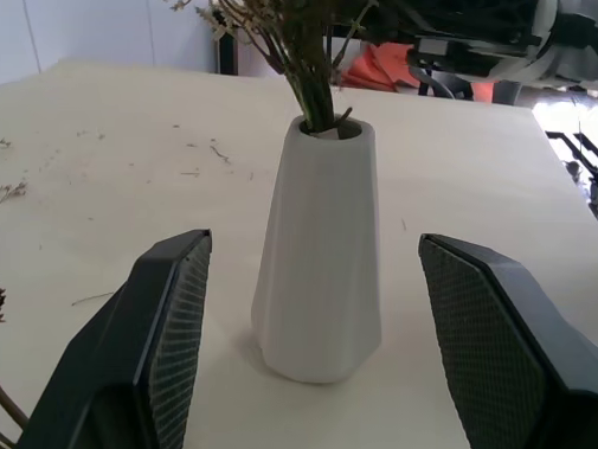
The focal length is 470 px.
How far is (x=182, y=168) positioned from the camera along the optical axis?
1.562 ft

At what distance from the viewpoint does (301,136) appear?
200mm

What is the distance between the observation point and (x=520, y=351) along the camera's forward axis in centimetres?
6.5

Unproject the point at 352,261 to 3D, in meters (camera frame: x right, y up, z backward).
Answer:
(0.026, -0.018, -0.228)

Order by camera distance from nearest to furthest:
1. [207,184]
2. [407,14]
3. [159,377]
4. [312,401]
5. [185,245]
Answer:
1. [159,377]
2. [185,245]
3. [407,14]
4. [312,401]
5. [207,184]

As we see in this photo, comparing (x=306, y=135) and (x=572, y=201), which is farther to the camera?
(x=572, y=201)

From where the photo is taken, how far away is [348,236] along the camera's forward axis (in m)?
0.22

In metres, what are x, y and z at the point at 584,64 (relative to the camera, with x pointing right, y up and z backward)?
(0.157, 0.088, -0.260)

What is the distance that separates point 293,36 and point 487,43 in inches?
3.62

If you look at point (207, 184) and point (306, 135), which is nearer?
point (306, 135)

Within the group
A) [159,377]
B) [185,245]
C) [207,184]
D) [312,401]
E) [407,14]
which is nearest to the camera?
[159,377]

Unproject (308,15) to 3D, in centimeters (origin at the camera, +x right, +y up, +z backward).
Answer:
(0.4, 7.9, -17.6)

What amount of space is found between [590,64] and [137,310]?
28.4 cm

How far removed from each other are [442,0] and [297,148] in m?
0.09

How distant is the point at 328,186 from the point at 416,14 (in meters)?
0.08

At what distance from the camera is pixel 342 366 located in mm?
257

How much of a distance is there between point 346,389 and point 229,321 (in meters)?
0.09

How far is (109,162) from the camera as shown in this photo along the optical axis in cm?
47.6

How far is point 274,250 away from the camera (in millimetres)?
236

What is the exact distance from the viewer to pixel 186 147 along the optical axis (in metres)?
0.52

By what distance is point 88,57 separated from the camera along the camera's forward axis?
832 millimetres

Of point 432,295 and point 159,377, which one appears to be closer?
point 159,377

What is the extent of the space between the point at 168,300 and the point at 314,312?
0.568 feet
